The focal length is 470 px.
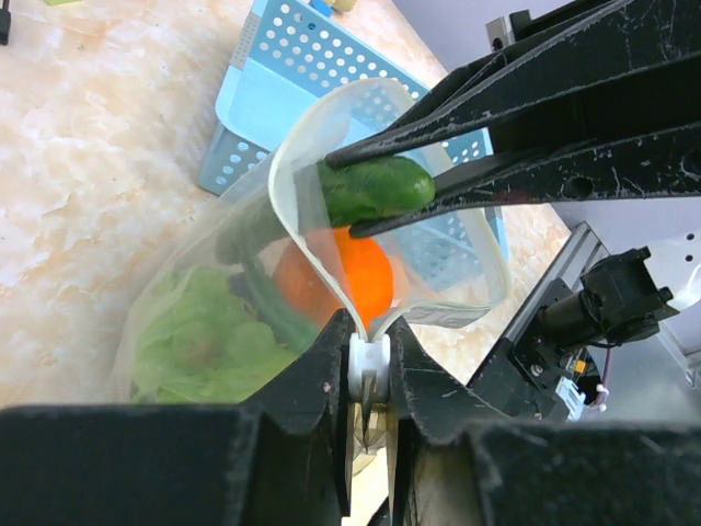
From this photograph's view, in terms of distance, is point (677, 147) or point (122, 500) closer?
point (122, 500)

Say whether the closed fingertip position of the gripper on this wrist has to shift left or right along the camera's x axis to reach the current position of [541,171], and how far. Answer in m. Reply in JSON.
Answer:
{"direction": "right", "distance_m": 0.056}

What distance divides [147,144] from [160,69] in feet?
0.301

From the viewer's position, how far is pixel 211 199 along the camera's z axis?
15.78 inches

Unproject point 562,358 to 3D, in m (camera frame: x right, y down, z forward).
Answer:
(0.257, 0.116, 0.562)

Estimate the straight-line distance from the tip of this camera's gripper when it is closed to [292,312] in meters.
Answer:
0.032

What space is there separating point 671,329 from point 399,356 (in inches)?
34.20

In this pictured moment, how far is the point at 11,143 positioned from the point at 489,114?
333mm

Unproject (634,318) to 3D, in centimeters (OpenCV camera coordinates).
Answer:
(29.0, 5.6, 46.8)

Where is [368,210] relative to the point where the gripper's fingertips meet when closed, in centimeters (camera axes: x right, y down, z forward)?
(0.1, -3.8, 1.8)

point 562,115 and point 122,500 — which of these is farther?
point 562,115

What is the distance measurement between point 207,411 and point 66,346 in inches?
12.09

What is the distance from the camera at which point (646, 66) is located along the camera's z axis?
0.125 meters

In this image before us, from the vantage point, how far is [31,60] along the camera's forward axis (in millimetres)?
367

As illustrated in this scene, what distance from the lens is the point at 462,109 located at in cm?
15.1

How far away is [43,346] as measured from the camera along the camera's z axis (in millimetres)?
285

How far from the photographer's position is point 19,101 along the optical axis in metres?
0.347

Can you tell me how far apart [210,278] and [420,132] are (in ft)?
0.344

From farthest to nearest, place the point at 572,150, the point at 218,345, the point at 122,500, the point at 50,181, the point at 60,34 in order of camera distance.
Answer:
the point at 60,34 > the point at 50,181 > the point at 218,345 > the point at 572,150 > the point at 122,500

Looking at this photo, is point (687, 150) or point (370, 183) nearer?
point (687, 150)

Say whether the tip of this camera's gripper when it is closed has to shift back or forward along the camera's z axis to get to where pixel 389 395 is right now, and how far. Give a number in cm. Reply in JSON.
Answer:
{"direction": "back", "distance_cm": 3.8}

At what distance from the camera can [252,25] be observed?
1.309ft

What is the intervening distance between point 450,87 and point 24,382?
277 mm

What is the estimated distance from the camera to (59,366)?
0.285 metres

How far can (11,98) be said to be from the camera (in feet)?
1.133

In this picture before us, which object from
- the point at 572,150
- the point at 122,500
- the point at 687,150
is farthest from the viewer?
the point at 572,150

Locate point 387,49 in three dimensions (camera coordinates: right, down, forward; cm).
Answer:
(5.5, -31.7, 70.1)
